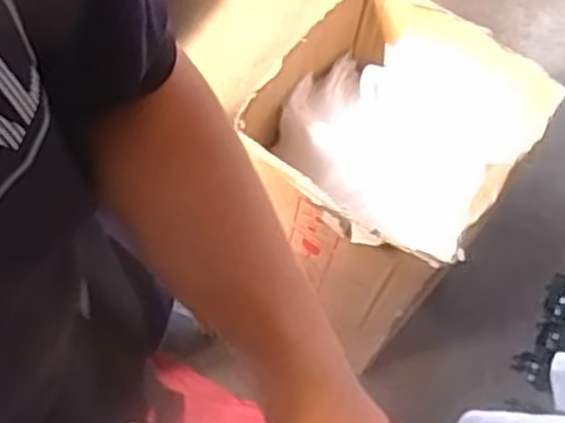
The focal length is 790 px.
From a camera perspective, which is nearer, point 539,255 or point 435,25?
point 435,25

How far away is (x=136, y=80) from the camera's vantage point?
0.305 meters

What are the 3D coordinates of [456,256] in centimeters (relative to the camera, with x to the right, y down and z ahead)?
(18.2, 4.6, 86.3)

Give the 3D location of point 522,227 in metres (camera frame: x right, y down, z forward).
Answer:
(0.452, 0.027, 1.557)

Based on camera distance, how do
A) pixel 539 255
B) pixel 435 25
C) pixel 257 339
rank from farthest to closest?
pixel 539 255 → pixel 435 25 → pixel 257 339

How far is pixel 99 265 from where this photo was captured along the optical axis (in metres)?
0.391

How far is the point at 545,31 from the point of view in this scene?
5.355ft

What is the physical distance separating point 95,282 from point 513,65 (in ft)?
2.432

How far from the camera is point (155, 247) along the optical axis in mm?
348

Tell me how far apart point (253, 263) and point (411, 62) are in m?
0.789

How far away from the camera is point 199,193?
339mm

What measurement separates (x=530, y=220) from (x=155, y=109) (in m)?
1.329

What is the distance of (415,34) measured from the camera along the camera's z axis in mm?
1048

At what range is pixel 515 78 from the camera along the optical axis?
992 millimetres

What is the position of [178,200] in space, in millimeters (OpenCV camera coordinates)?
(-45, -5, 339)

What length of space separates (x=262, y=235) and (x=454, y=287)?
1.265 m

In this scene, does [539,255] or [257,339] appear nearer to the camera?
[257,339]

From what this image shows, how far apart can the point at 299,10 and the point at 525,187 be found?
24.16 inches

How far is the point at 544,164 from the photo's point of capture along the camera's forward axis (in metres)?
1.583

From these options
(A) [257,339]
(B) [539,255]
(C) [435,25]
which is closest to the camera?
(A) [257,339]

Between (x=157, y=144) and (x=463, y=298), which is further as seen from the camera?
(x=463, y=298)

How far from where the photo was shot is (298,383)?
0.323 meters

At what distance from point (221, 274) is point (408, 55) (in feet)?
2.598
